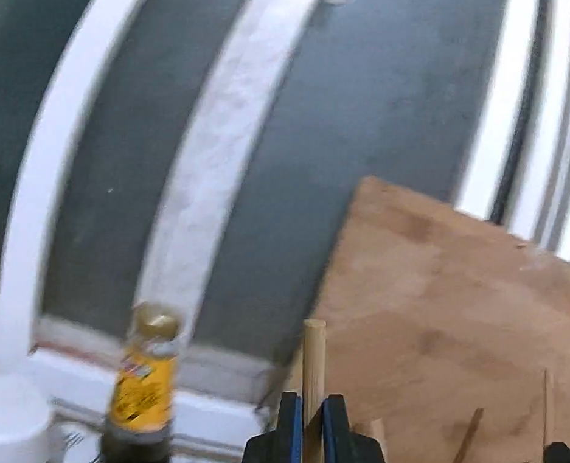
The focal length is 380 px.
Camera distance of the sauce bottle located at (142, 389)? About 21.3 centimeters
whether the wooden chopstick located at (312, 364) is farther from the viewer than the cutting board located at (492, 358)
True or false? False
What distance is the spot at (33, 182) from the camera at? About 25.9 centimeters
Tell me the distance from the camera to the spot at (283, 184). About 32.9 centimeters
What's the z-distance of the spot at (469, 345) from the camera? About 27.9 centimeters
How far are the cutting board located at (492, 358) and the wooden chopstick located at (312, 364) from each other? About 24.5 centimeters
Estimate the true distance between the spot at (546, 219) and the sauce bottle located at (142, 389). About 48.6 centimeters
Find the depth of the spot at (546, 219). About 40.2 centimeters
